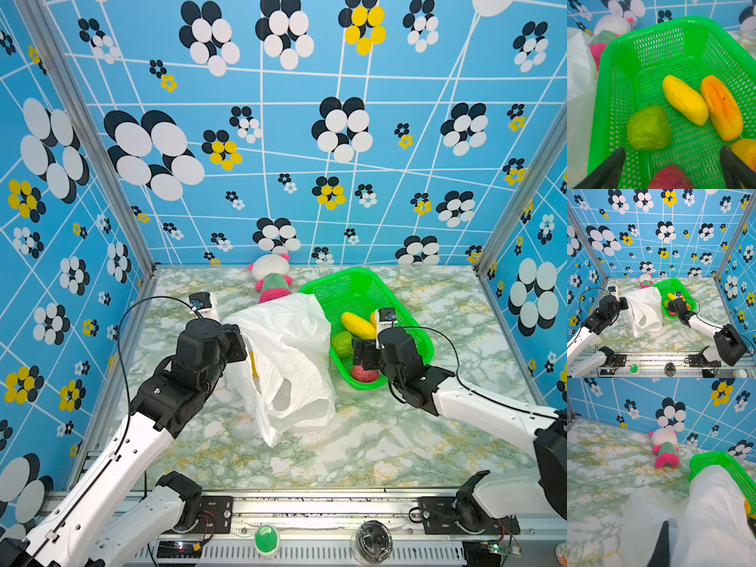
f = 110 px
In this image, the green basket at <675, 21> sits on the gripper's right.
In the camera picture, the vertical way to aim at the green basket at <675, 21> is up.
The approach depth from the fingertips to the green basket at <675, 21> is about 0.249 m.
